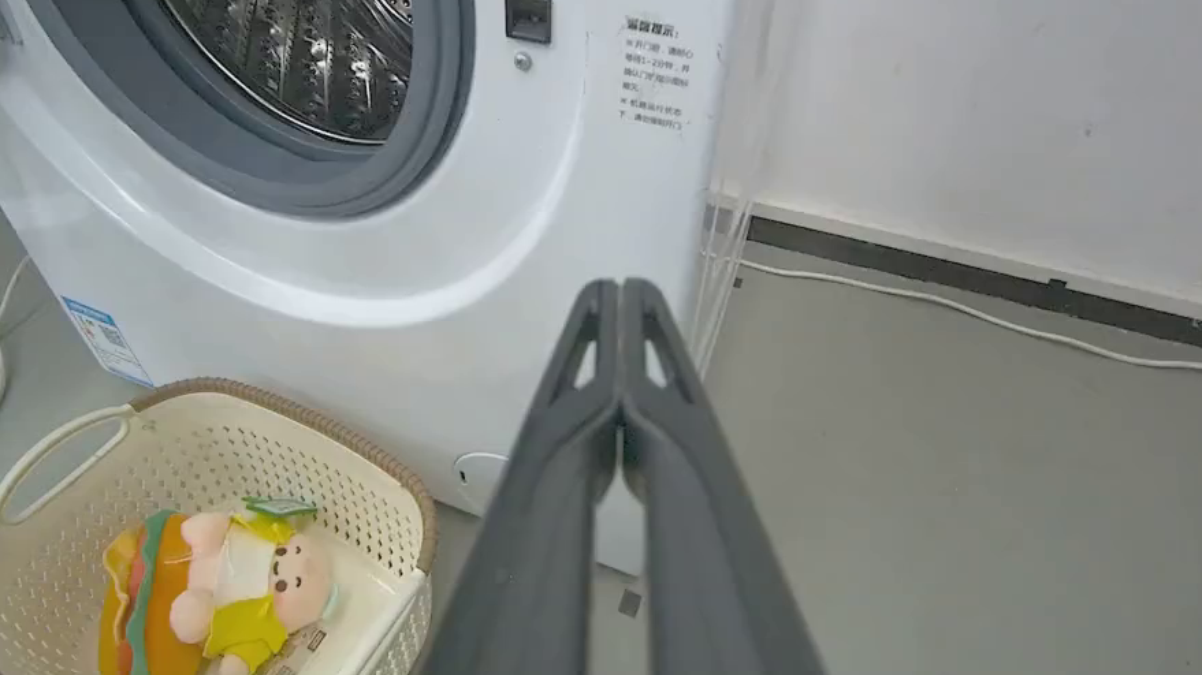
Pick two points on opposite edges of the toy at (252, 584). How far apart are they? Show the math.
Physical size ~ 11.9 cm
Edge pixels: (195, 515), (290, 631)
Size in the image = sqrt((290 - 195)**2 + (631 - 515)**2) = 150 px
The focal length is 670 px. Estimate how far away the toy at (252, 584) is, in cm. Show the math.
Distance from the camera = focal length * physical size / size in the image = 670 * 11.9 / 150 = 53.2 cm
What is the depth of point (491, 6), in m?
0.319
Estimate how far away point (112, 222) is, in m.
0.521
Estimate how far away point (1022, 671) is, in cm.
53.8
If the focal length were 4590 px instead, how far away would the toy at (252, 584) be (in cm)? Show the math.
Distance from the camera = focal length * physical size / size in the image = 4590 * 11.9 / 150 = 364.1 cm
